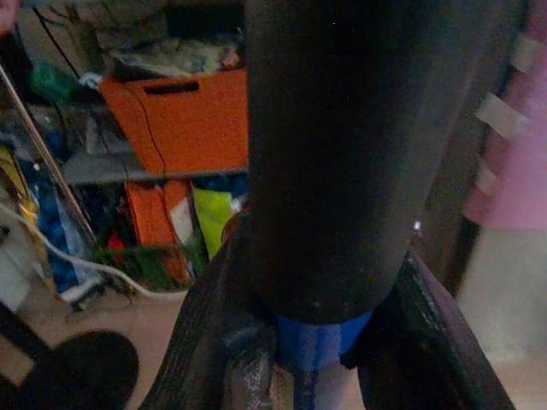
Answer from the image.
(1) depth of point x=183, y=167
(Unit: cm) No need to be exact. Say it as you would aloud.
Solution: Seventy-three centimetres
(2) Please tell me the depth of point x=177, y=75 as seen from the camera. (Unit: cm) No need to be exact. Say it as you would aloud.
Solution: Sixty-three centimetres
(3) Find the distance between point x=218, y=302 and the camera. (Unit: cm) No need to be exact. Say it as you would aloud.
Solution: Six centimetres
(4) Which of these is closer to the viewer: point x=519, y=214 or point x=222, y=270?
Solution: Point x=222, y=270
